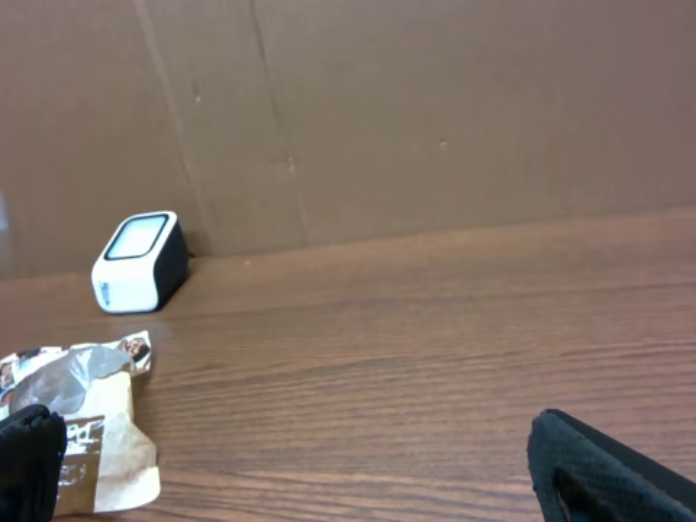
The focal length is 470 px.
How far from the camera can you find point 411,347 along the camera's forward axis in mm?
417

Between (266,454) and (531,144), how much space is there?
449 millimetres

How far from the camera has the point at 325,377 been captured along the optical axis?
0.398 meters

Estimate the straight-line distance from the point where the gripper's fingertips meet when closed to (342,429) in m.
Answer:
0.265

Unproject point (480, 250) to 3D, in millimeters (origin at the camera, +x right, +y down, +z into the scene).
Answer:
(152, -13, 560)

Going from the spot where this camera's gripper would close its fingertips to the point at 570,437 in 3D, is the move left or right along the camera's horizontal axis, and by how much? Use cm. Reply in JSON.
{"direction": "right", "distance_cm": 4.9}

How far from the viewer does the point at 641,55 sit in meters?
0.509

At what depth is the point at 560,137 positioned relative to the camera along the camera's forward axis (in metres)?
0.556

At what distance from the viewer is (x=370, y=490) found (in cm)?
29.5

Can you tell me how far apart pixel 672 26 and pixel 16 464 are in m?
0.626

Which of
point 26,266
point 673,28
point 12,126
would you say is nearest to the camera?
point 673,28

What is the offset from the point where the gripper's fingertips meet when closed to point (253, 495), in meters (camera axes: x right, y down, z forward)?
(-0.054, 0.119, 0.208)

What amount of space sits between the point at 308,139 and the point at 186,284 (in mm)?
248

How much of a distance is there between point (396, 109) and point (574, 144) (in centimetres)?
20.6

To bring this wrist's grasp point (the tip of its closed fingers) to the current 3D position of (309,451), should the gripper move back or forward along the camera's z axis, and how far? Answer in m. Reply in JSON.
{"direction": "forward", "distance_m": 0.235}

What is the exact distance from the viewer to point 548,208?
595 mm

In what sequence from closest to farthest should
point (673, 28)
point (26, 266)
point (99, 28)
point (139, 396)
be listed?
point (139, 396)
point (673, 28)
point (99, 28)
point (26, 266)

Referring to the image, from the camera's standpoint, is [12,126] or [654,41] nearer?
[654,41]

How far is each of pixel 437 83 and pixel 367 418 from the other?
0.384 metres

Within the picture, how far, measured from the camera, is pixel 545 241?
55.1 centimetres

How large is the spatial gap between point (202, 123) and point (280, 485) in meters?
0.464

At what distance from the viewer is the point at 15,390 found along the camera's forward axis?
375 millimetres

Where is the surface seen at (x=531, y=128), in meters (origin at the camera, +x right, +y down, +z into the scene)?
(0.208, -0.152, 0.555)

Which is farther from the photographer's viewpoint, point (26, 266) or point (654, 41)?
point (26, 266)

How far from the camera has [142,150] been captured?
631mm

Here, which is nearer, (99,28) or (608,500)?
(608,500)

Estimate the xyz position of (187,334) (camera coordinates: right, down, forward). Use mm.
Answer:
(-174, 80, 498)
